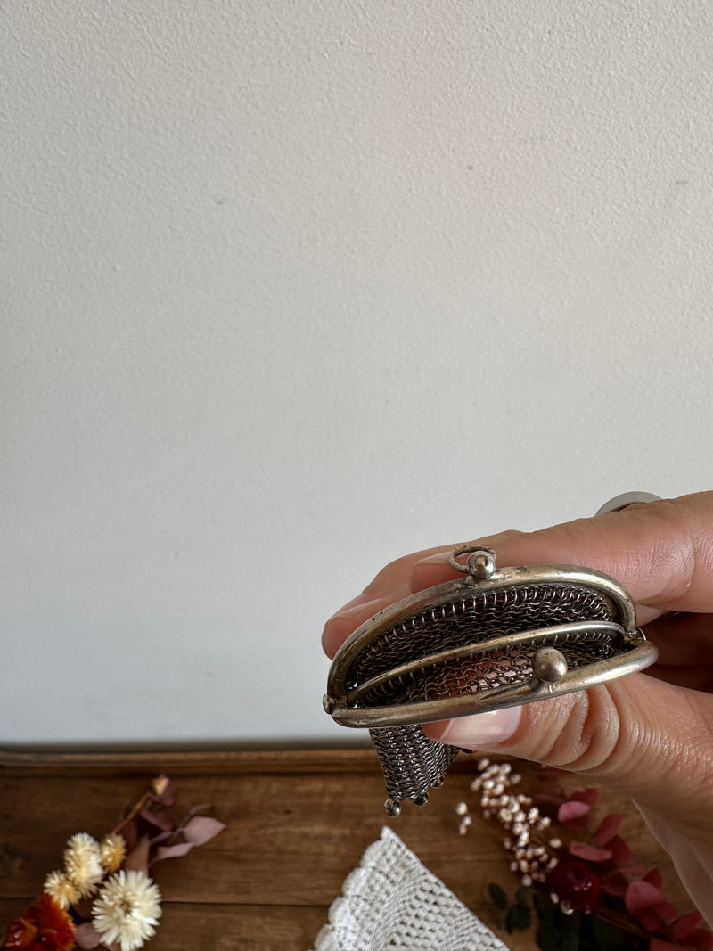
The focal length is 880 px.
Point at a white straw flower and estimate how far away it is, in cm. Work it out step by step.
Location: (84, 863)
Endpoints: (79, 832), (87, 894)
Size in pixels = sqrt((87 - 79)^2 + (894 - 832)^2) = 63 px
Real size: about 2.0 cm
Distance from the camera = focal length * real size / size in pixels = 880 * 2.0 / 63 = 27.9 cm
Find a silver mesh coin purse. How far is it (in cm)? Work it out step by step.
Location: (479, 656)
Endpoints: (336, 719), (626, 594)
Size in pixels = sqrt((626 - 336)^2 + (719 - 594)^2) = 316 px
Real size: about 5.2 cm
Distance from the camera = focal length * real size / size in pixels = 880 * 5.2 / 316 = 14.5 cm
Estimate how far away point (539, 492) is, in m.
0.253
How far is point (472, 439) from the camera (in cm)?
23.6
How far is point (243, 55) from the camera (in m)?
0.165
